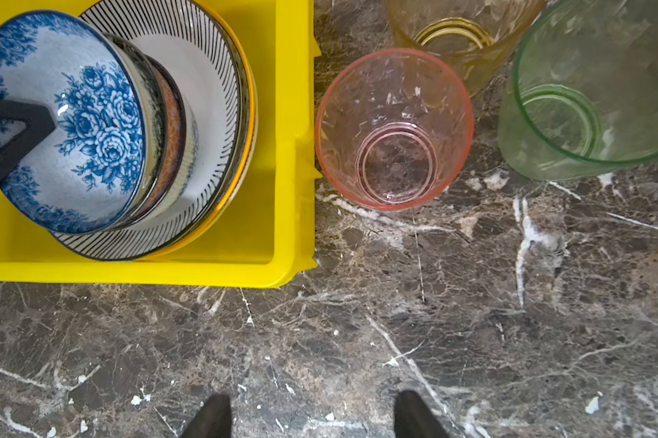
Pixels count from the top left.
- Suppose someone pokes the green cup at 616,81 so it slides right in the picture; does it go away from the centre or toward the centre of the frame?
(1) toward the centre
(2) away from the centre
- 2
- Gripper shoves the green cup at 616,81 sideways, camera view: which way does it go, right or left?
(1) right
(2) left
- 1
